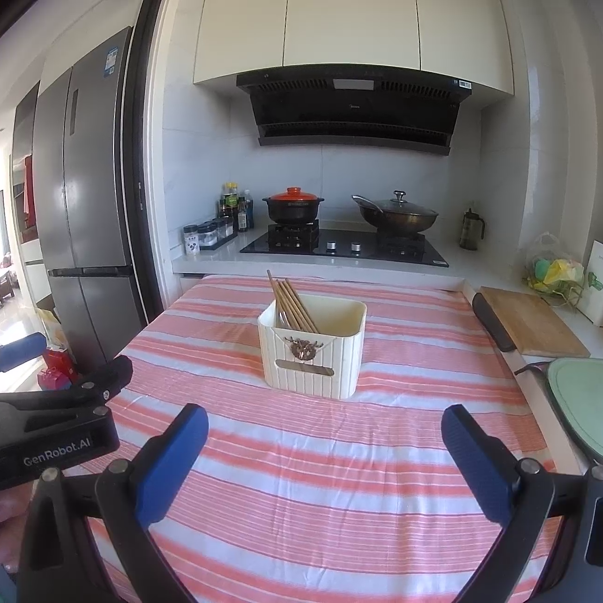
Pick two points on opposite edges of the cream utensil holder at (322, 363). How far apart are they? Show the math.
Real size: about 15.9 cm
Edge pixels: (259, 339), (362, 351)
Size in the image = sqrt((362 - 259)^2 + (351 - 339)^2) = 104 px
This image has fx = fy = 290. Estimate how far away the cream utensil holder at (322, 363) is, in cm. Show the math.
Depth = focal length * real size / size in the image = 290 * 15.9 / 104 = 44.3 cm
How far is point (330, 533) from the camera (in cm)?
26.1
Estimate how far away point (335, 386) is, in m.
0.446
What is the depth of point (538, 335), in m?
0.495
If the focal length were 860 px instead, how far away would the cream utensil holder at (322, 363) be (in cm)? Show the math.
Depth = focal length * real size / size in the image = 860 * 15.9 / 104 = 131.5 cm
